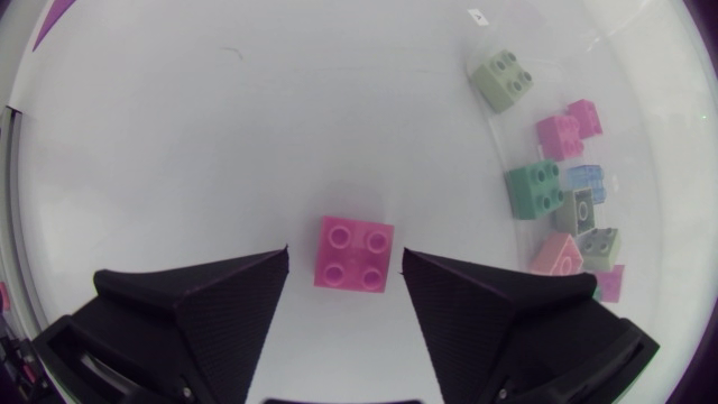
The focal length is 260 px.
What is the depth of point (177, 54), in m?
0.124
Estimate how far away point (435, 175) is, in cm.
13.4
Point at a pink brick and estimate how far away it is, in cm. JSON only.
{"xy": [355, 241], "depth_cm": 10.8}
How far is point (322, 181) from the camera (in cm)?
12.7
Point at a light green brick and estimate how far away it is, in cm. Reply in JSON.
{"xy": [502, 80], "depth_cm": 12.8}
